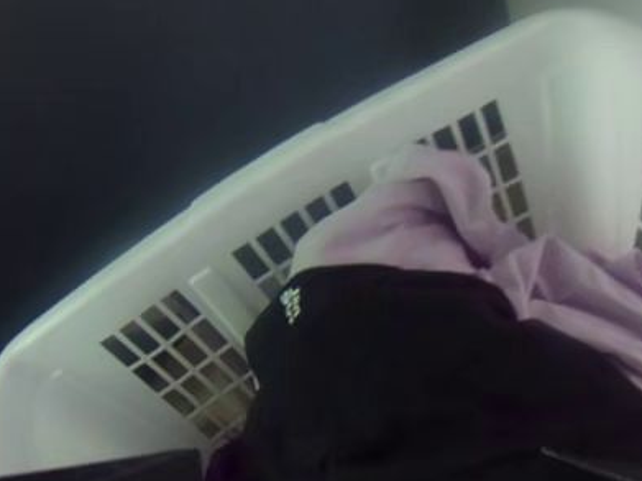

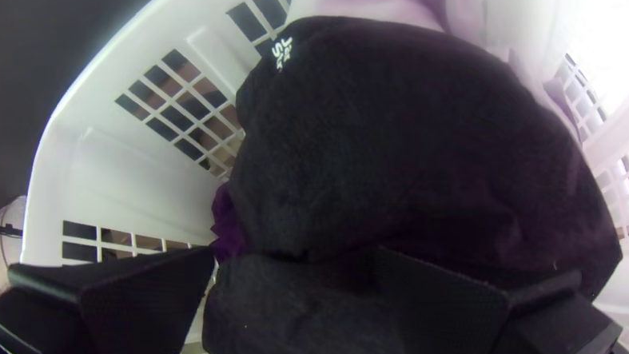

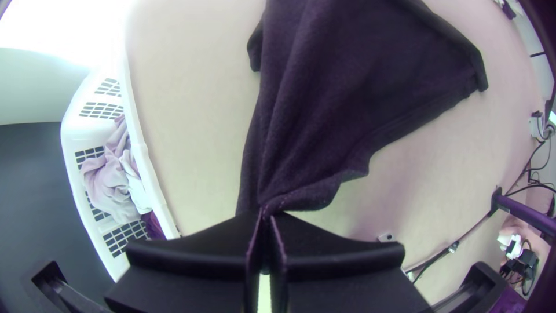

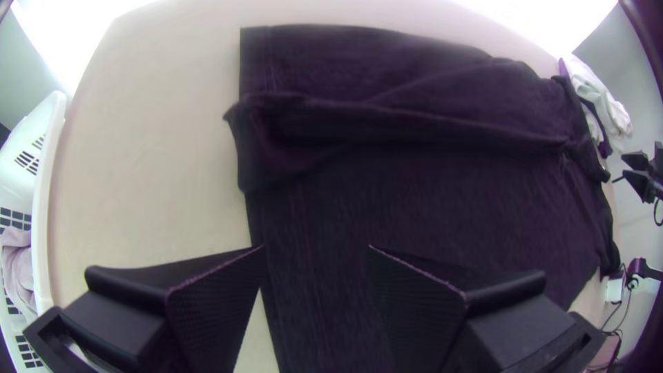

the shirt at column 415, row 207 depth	15.5 centimetres
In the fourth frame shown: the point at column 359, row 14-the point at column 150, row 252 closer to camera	the point at column 150, row 252
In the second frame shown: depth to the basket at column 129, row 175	23.9 centimetres
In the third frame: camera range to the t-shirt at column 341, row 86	20.6 centimetres
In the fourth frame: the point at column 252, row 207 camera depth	14.5 centimetres
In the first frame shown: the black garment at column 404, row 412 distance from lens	30.7 centimetres
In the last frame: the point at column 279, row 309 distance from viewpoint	13.0 centimetres
